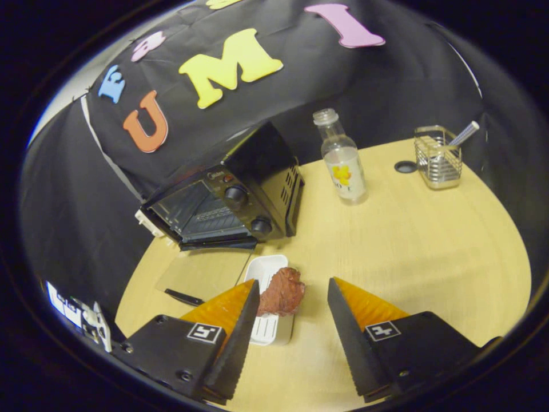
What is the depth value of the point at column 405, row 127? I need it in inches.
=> Around 17.4 inches.
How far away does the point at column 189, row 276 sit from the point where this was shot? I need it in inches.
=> Around 15.5 inches.
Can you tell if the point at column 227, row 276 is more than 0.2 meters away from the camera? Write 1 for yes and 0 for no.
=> 1
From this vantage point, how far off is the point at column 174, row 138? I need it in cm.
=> Around 66.7 centimeters.
